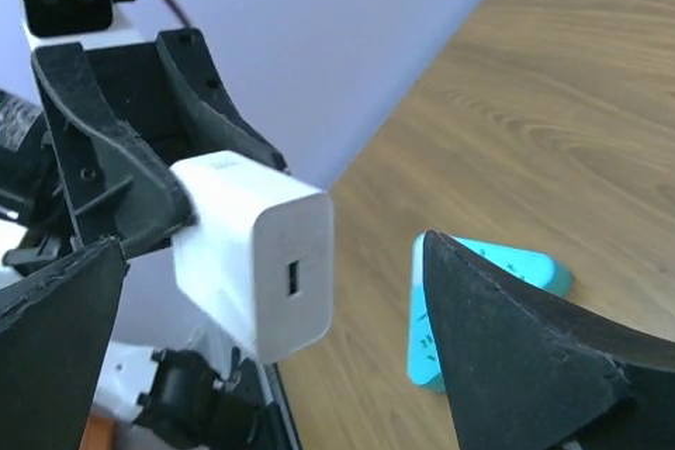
If you rotated the image a full 360 degrees, which side of the white plug at pixel (255,255) would the teal power strip at pixel (543,272) be on, left or right?
Answer:
Right.
For the white plug at pixel (255,255) and the teal power strip at pixel (543,272) to be equally far from the camera by moving only the white plug at pixel (255,255), should the white plug at pixel (255,255) go toward the camera or away from the camera?
Answer:
Away from the camera.
To keep a tool well away from the white plug at pixel (255,255), on which side of the teal power strip at pixel (543,272) should it wait, left or right in the image?
Answer:
Right.
